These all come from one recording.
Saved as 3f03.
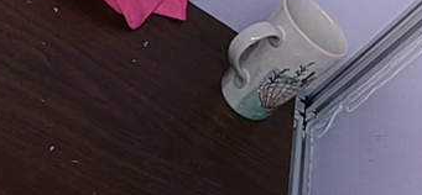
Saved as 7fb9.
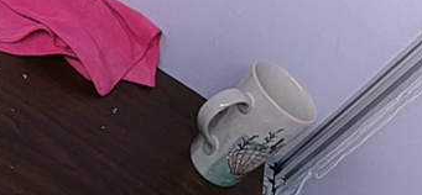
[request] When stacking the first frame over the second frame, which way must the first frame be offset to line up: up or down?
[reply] down
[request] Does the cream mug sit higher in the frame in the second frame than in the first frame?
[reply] no
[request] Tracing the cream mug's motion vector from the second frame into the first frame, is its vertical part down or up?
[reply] up
